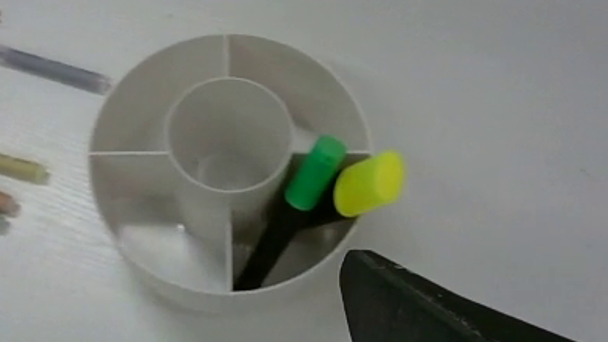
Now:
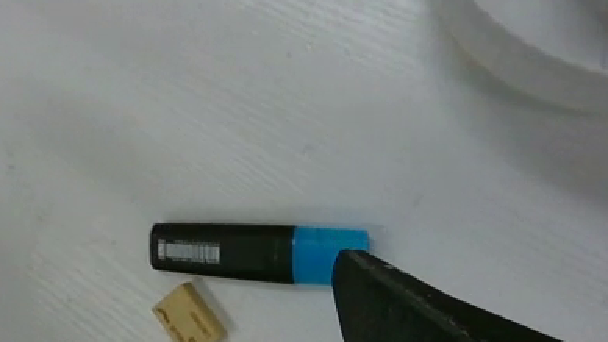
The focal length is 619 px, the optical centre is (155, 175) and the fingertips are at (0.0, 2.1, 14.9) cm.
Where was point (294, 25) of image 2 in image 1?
[34, 275]
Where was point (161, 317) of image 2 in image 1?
out of view
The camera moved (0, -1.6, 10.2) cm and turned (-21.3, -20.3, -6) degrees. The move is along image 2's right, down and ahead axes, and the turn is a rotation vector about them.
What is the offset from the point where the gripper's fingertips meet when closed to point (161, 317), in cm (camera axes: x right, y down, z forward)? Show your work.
Same point in image 1: out of view, so can't triangulate
Estimated depth: about 30.5 cm
Right of the camera = (x - centre x) * depth / focal length = (161 - 155) * 30.5 / 619 = 0.3 cm
Down from the camera = (y - centre y) * depth / focal length = (317 - 175) * 30.5 / 619 = 7.0 cm
Offset = (right, down, depth) - fingertips = (0.3, 7.0, 30.5) - (0.0, 2.1, 14.9) = (0.3, 4.9, 15.6) cm
Would the fingertips close on that exact spot? no
